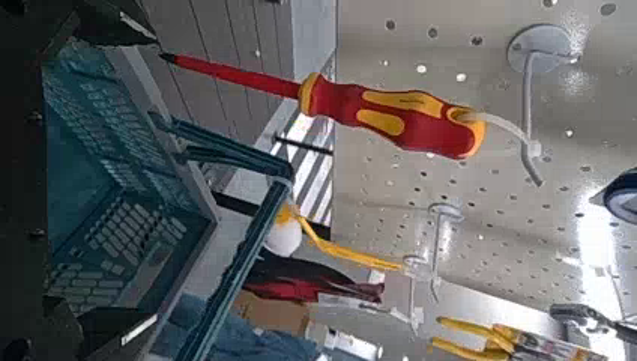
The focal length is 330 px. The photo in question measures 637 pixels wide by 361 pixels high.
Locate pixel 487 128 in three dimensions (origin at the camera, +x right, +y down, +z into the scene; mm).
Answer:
(135, -45, 263)

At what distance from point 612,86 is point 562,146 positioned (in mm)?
56

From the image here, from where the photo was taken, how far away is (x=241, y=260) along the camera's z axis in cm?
21.2

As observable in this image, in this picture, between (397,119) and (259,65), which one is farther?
(259,65)

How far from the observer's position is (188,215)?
0.40 metres

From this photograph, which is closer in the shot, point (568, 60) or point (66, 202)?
point (568, 60)

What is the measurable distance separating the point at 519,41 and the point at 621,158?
12.9cm

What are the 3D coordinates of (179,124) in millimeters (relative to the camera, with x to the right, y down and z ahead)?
(-115, -49, 266)

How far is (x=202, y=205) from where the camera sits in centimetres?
36.9

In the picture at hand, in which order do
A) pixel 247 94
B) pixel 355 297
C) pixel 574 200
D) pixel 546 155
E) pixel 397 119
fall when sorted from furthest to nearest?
pixel 247 94
pixel 355 297
pixel 574 200
pixel 546 155
pixel 397 119

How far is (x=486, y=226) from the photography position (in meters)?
0.36

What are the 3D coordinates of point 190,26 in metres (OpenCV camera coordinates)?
(-0.196, -0.238, 0.488)

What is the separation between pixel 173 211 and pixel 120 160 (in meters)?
0.09

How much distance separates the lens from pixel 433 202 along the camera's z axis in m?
0.36

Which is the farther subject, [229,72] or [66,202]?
[66,202]

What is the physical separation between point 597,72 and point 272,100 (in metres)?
0.70

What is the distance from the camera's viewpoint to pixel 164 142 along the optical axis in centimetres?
28.4

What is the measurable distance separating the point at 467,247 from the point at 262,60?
0.56m

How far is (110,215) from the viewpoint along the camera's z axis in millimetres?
394

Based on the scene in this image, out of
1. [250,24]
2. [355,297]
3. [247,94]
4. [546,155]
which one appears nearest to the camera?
[546,155]

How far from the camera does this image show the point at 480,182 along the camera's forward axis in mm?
313

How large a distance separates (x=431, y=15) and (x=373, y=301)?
0.34 metres

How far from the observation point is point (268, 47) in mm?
716
